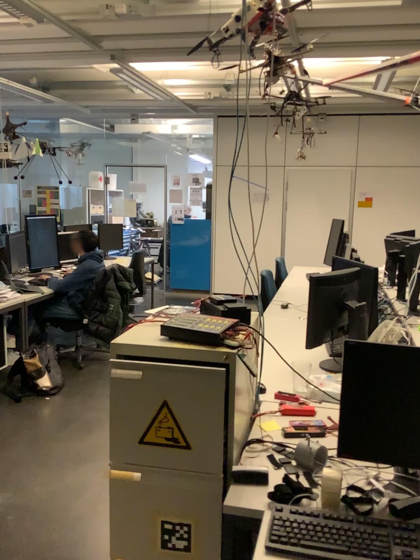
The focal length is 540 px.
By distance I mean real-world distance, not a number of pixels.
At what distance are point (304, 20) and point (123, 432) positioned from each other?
10.1 feet

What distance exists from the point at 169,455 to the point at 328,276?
52.4 inches

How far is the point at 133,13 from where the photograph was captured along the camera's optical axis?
3.90 meters

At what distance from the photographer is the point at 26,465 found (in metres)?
3.17

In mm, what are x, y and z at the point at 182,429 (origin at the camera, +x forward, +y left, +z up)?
(1663, 84, -457)

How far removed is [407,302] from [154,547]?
9.60ft

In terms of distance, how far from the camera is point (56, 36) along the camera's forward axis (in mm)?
4254

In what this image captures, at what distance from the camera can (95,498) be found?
2.83 m

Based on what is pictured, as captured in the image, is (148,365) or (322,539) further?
(148,365)

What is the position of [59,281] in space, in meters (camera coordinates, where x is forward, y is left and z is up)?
(4.90, 1.35, -0.02)

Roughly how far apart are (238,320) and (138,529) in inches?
30.3

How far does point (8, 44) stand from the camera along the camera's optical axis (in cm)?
442

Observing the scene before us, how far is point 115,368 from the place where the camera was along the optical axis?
1.71m

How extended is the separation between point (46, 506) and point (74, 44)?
11.6 feet

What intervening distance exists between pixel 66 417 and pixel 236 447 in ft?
7.75

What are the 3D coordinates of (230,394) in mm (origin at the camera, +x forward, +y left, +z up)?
(1718, -66, -361)

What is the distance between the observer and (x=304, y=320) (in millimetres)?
2595

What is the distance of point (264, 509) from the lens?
1.42 metres

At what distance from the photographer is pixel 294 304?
8.45ft
